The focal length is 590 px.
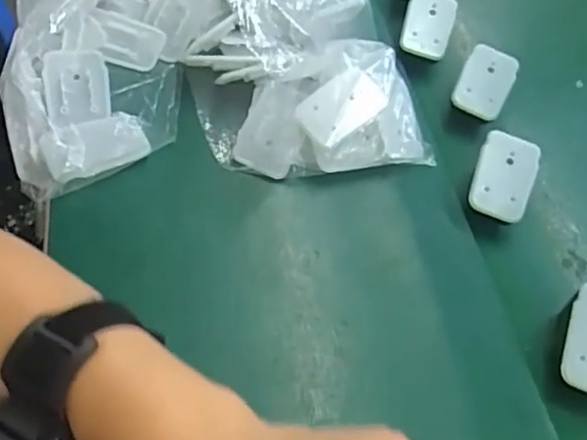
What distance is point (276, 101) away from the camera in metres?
0.432

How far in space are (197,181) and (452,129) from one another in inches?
8.84

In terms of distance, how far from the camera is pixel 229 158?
1.414 feet

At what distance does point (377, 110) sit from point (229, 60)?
119 mm

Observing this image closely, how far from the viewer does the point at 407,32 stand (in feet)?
1.674

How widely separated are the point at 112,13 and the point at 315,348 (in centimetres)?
31.1

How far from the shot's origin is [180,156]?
0.428 m

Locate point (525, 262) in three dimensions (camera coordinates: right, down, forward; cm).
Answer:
(17.1, 3.1, 43.5)

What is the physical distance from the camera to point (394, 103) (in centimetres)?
45.4

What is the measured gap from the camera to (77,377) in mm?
244

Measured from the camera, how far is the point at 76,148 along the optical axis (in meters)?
0.399

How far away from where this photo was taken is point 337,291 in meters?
0.384

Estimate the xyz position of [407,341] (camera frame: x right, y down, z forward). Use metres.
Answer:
(0.072, 0.076, 0.370)

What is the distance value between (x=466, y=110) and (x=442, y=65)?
0.055 metres

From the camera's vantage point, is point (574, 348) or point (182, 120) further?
point (182, 120)

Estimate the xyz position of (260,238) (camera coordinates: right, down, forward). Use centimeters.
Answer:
(-2.2, 1.2, 40.3)

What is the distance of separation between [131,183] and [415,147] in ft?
0.692

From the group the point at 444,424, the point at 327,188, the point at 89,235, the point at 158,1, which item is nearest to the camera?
the point at 444,424

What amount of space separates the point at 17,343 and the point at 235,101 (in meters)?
0.283

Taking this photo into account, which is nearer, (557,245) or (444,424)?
(444,424)

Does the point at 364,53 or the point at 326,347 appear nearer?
the point at 326,347

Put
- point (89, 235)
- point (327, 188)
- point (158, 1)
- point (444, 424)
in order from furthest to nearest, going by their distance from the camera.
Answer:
point (158, 1)
point (327, 188)
point (89, 235)
point (444, 424)

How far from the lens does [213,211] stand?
0.416 metres
